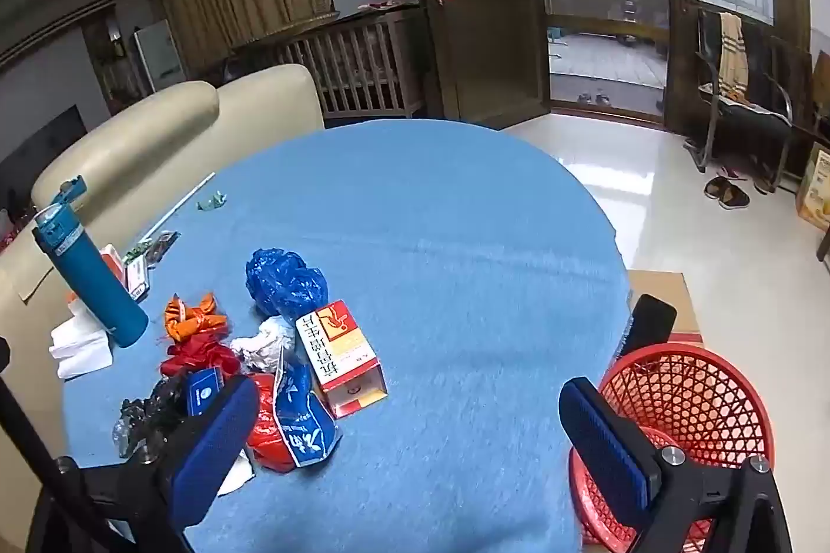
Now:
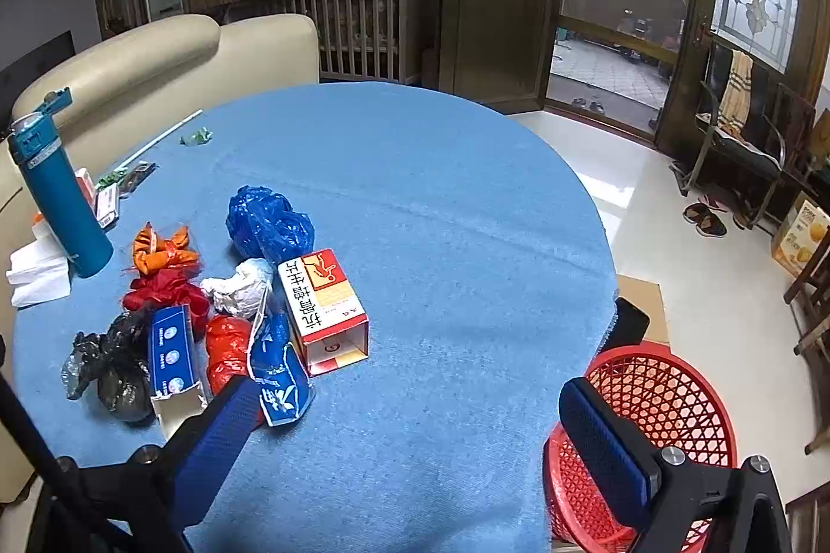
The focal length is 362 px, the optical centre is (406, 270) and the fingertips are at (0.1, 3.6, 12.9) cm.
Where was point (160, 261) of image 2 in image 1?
[191, 327]
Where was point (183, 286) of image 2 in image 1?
[214, 349]
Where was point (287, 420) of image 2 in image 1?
[315, 460]
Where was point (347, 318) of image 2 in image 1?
[360, 363]
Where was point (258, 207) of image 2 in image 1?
[270, 270]
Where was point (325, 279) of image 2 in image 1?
[338, 329]
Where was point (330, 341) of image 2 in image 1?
[350, 384]
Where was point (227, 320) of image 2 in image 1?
[254, 377]
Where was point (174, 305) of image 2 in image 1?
[208, 367]
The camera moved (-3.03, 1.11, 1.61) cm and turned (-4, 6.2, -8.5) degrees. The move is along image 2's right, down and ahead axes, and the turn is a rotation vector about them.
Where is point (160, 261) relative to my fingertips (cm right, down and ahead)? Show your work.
Same point in image 1: (191, 327)
Lens distortion: too large to triangulate
Estimated depth ≈ 27.2 cm
Right of the camera ≈ -22.3 cm
Down from the camera ≈ -0.8 cm
From the fingertips = (right, down, depth) - fingertips = (-22.3, -0.8, 27.2) - (0.1, 3.6, 12.9) = (-22.4, -4.4, 14.3) cm
Between the fingers? no
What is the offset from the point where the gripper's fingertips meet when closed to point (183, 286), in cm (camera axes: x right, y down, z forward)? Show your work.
Same point in image 1: (214, 349)
Lens distortion: too large to triangulate
Estimated depth ≈ 26.7 cm
Right of the camera ≈ -19.2 cm
Down from the camera ≈ 1.4 cm
From the fingertips = (right, down, depth) - fingertips = (-19.2, 1.4, 26.7) - (0.1, 3.6, 12.9) = (-19.3, -2.2, 13.8) cm
Between the fingers? no
